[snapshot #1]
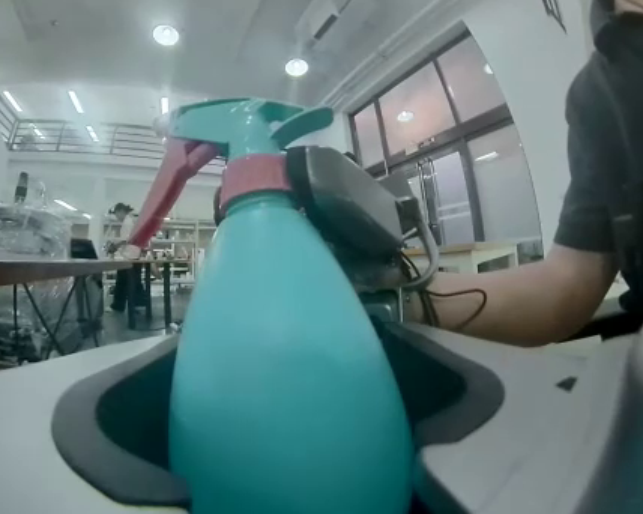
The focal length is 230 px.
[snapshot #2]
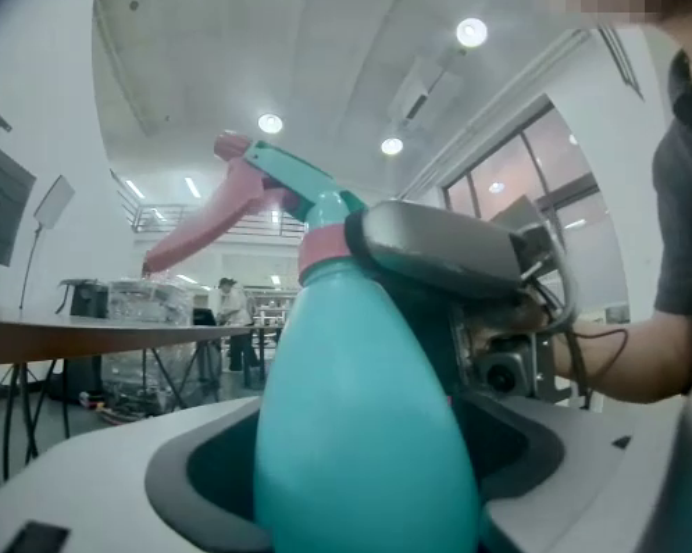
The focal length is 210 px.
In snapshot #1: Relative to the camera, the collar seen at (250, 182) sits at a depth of 74 mm.
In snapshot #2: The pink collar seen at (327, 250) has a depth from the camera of 78 mm.
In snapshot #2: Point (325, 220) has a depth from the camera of 86 mm.
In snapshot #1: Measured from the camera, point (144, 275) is 2196 mm away.
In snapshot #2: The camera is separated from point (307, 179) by 101 mm.
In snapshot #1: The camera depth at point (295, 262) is 60 mm.
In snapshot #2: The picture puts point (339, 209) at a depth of 90 mm.
